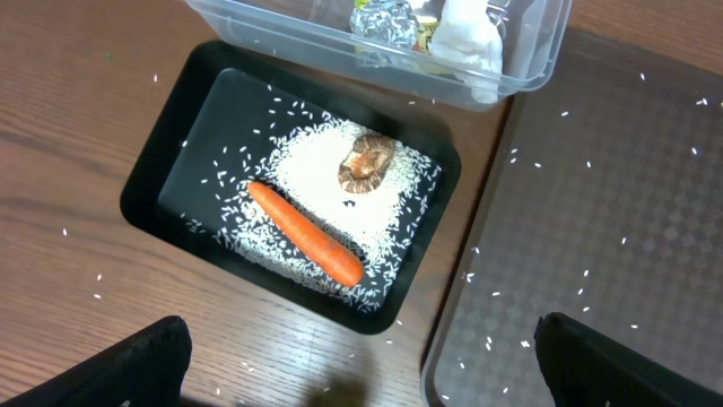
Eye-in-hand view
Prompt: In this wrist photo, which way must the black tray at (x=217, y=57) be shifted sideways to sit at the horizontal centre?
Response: Right

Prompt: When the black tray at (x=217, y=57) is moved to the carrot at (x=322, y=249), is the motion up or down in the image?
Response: Down

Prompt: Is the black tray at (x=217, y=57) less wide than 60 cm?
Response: Yes

